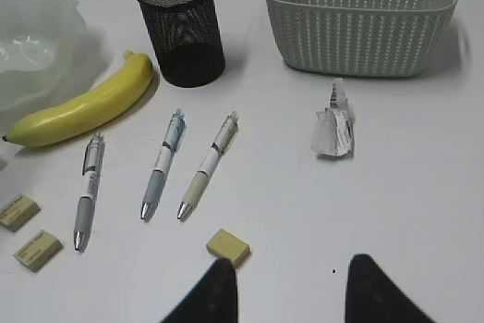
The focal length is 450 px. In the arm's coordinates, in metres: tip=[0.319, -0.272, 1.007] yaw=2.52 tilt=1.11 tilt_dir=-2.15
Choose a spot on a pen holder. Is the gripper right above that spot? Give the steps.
Pen holder: pixel (180, 35)
Spot straight below the gripper: below the image
Offset right in the image ≈ -0.127 m
Offset up in the image ≈ 0.386 m
Image right, in the arm's axes = (cos(yaw), sin(yaw)) = (cos(2.52), sin(2.52)) = (-0.813, 0.582)
Image up, in the arm's axes = (-sin(yaw), cos(yaw)) = (-0.582, -0.813)
Move = offset right · image right + offset up · image up = -0.127 · (-0.813, 0.582) + 0.386 · (-0.582, -0.813) = (-0.121, -0.388) m
Goal = tip + move = (0.319, -0.272) + (-0.121, -0.388) = (0.198, -0.660) m
Length of the move = √((-0.121)² + (-0.388)²) = 0.406 m
Lined up (within 0.02 m)? 0.406 ≥ 0.02, so no
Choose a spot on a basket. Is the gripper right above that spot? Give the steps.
Basket: pixel (360, 31)
Spot straight below the gripper: below the image
Offset right in the image ≈ 0.063 m
Offset up in the image ≈ 0.374 m
Image right, in the arm's axes = (cos(yaw), sin(yaw)) = (cos(2.52), sin(2.52)) = (-0.813, 0.582)
Image up, in the arm's axes = (-sin(yaw), cos(yaw)) = (-0.582, -0.813)
Move = offset right · image right + offset up · image up = 0.063 · (-0.813, 0.582) + 0.374 · (-0.582, -0.813) = (-0.269, -0.267) m
Goal = tip + move = (0.319, -0.272) + (-0.269, -0.267) = (0.050, -0.539) m
Length of the move = √((-0.269)² + (-0.267)²) = 0.379 m
Lined up (within 0.02 m)? 0.379 ≥ 0.02, so no
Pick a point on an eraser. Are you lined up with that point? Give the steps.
Eraser: pixel (228, 247)
Spot straight below the gripper: below the image
Offset right in the image ≈ -0.068 m
Offset up in the image ≈ 0.151 m
Image right, in the arm's axes = (cos(yaw), sin(yaw)) = (cos(2.52), sin(2.52)) = (-0.813, 0.582)
Image up, in the arm's axes = (-sin(yaw), cos(yaw)) = (-0.582, -0.813)
Move = offset right · image right + offset up · image up = -0.068 · (-0.813, 0.582) + 0.151 · (-0.582, -0.813) = (-0.033, -0.162) m
Goal = tip + move = (0.319, -0.272) + (-0.033, -0.162) = (0.286, -0.434) m
Length of the move = √((-0.033)² + (-0.162)²) = 0.165 m
Lined up (within 0.02 m)? 0.165 ≥ 0.02, so no
